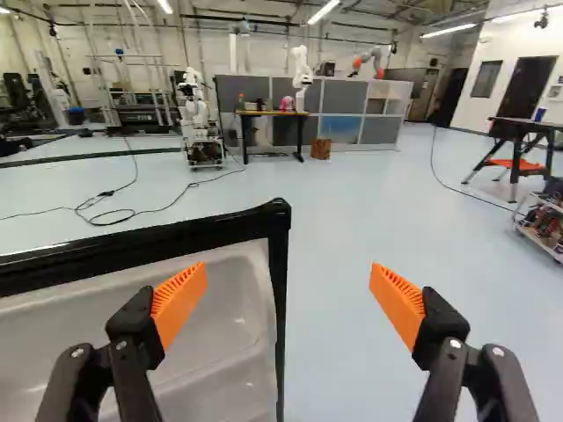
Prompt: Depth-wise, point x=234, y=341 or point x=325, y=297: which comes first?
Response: point x=234, y=341

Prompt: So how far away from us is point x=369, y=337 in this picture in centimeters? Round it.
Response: 97 cm

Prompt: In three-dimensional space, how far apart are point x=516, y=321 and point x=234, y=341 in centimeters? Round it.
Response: 156 cm

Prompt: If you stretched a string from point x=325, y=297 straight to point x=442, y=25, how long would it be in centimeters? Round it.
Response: 1030 cm

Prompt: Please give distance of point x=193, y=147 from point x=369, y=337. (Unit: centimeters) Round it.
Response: 298 cm

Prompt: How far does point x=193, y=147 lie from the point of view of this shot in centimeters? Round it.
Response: 287 cm

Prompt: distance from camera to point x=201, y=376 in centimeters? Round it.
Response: 26 cm

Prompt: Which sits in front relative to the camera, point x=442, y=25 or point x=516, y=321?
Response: point x=516, y=321

